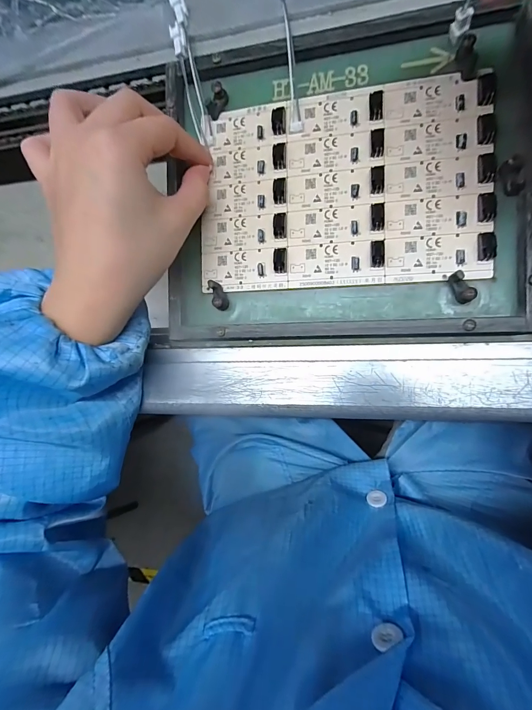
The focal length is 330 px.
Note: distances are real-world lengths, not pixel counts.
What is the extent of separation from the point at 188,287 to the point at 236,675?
245 millimetres

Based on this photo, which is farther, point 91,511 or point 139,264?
point 91,511

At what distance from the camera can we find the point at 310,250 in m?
0.230

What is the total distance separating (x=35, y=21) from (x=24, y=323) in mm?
235

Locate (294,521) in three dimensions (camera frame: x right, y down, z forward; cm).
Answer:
(2.6, 15.2, 29.9)

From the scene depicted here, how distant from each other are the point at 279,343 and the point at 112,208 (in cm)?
12.6

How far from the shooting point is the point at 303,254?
23.1 cm

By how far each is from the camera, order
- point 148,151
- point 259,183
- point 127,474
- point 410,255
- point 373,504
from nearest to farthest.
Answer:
point 148,151 → point 410,255 → point 259,183 → point 373,504 → point 127,474

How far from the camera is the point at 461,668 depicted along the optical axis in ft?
0.599

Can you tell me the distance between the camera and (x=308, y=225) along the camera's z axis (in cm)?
23.0

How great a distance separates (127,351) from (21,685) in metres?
0.184

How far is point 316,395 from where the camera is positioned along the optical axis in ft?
0.718

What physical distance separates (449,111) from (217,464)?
46.7cm

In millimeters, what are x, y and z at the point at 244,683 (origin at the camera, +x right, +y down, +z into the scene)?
(-12, 186, 186)

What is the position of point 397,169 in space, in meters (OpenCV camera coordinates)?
(0.086, -0.121, 0.216)

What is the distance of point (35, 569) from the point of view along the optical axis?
0.240 m

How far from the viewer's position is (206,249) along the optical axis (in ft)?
0.819

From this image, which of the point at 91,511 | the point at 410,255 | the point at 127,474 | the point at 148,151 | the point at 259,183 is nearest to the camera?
the point at 148,151

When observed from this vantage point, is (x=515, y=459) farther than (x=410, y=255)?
Yes

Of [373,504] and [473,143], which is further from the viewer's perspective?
[373,504]

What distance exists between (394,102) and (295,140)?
67 mm

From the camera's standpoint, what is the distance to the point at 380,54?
21.8cm

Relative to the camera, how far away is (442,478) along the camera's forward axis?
1.239 ft
